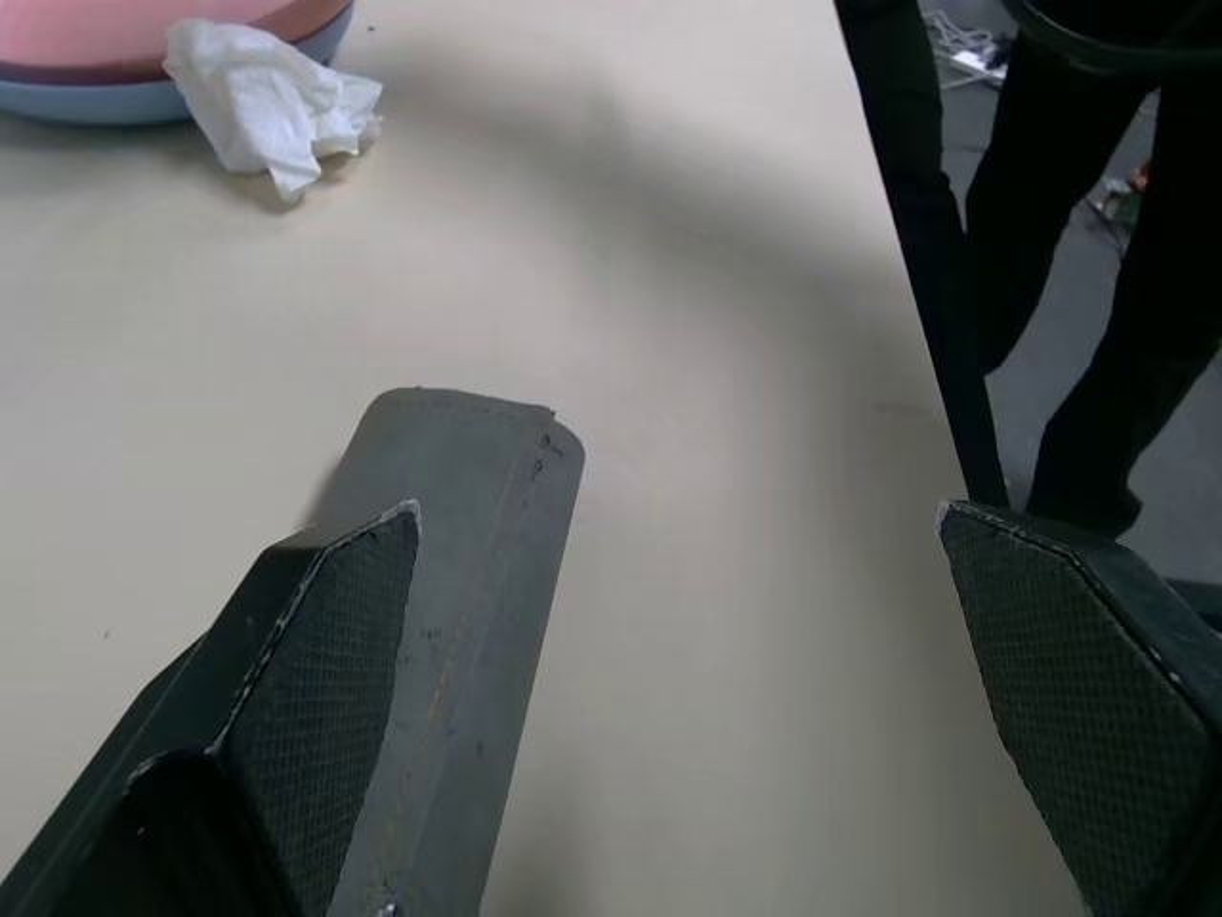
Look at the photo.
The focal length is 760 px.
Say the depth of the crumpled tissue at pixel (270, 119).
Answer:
28.1 centimeters from the camera.
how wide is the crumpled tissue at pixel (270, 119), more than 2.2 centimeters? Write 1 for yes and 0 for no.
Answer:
1
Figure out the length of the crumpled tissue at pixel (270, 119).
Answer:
Around 7.6 centimeters long.
